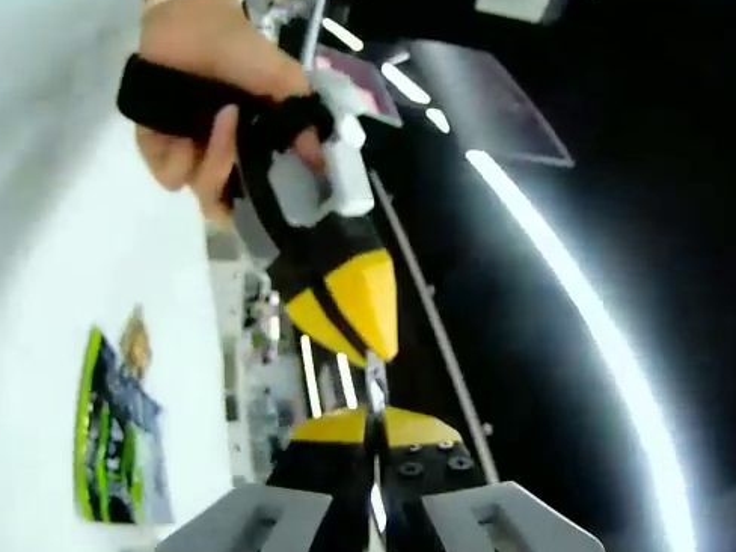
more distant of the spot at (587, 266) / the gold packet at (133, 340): the spot at (587, 266)
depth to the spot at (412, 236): 12.4 ft
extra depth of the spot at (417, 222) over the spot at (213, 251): 2.7 ft
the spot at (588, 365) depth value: 5.7 ft
